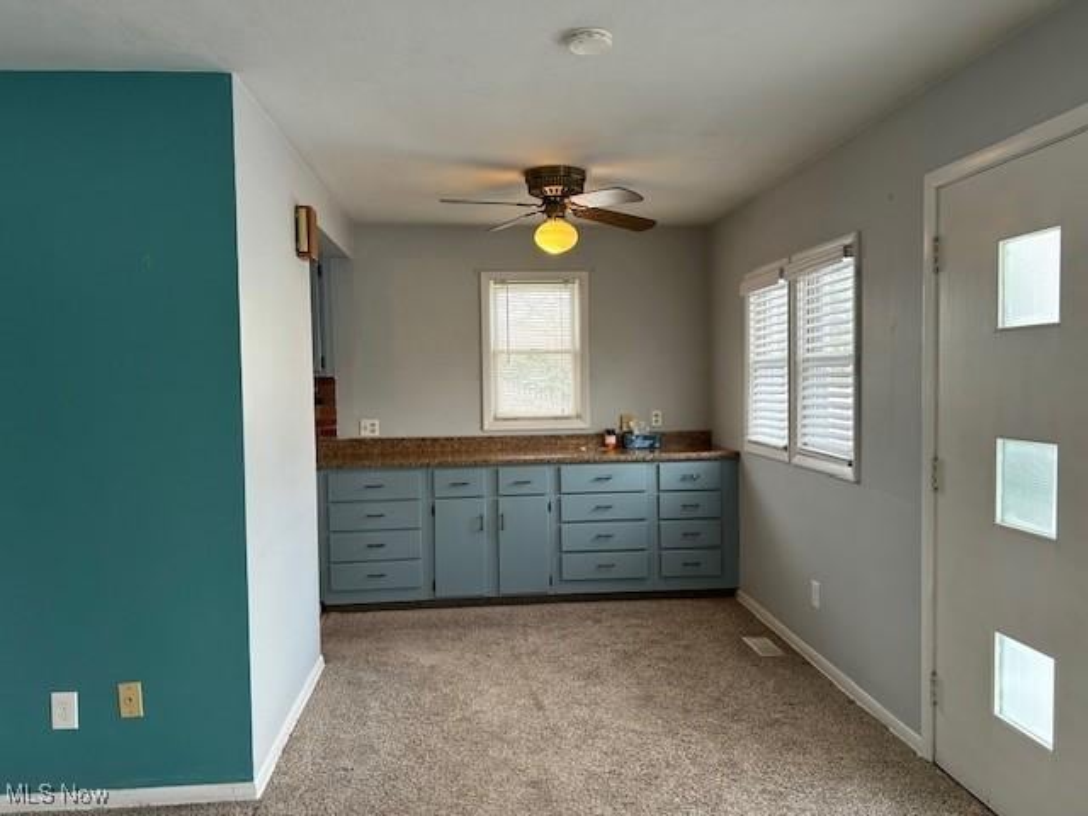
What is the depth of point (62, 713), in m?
2.469
